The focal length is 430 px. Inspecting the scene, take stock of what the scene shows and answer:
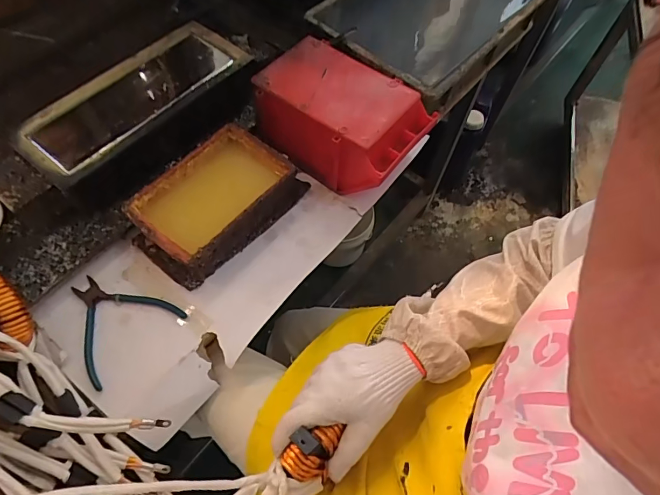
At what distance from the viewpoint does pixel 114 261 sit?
0.583 metres

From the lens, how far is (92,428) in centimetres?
42.1

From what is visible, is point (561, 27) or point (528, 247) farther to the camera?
point (561, 27)

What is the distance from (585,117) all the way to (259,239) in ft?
5.449

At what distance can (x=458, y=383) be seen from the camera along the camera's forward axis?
17.36 inches

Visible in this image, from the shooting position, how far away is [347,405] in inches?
15.44

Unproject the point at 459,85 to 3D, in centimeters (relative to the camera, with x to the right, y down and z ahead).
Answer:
(23.4, -29.3, 77.0)

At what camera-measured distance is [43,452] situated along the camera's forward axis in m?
0.446

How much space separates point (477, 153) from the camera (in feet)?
5.751

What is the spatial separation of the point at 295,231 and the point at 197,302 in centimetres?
16.3

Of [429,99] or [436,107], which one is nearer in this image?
[429,99]

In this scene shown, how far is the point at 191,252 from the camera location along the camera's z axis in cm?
52.2

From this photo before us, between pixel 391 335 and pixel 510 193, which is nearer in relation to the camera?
pixel 391 335

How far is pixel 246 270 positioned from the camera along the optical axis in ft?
1.878

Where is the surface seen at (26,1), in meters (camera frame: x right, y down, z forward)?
(-0.603, -0.489, 0.845)

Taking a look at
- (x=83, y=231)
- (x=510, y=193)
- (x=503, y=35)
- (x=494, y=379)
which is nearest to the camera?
(x=494, y=379)

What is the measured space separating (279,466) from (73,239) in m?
0.425

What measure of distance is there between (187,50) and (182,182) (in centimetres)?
25.4

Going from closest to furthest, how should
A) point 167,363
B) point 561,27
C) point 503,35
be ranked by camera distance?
1. point 167,363
2. point 503,35
3. point 561,27

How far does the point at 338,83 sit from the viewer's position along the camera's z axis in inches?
23.66

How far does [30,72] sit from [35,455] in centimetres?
67.8

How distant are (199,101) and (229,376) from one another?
40.5 cm

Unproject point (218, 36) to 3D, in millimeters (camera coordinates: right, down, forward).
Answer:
(-183, -346, 698)
